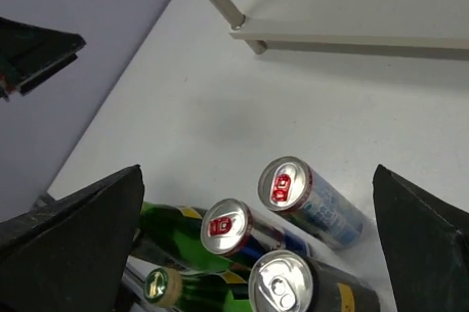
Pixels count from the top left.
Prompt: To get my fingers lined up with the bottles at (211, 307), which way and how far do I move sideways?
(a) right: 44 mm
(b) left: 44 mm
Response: b

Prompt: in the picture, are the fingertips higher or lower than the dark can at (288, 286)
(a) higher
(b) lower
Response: a

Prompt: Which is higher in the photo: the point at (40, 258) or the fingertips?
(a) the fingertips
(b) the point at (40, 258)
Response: a

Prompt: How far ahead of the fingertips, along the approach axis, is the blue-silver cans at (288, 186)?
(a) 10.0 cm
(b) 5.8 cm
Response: a

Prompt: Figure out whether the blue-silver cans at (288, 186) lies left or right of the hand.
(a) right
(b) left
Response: a

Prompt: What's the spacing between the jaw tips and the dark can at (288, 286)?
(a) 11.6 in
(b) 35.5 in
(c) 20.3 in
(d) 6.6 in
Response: d

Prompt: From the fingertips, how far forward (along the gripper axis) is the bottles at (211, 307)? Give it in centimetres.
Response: 1.5 cm

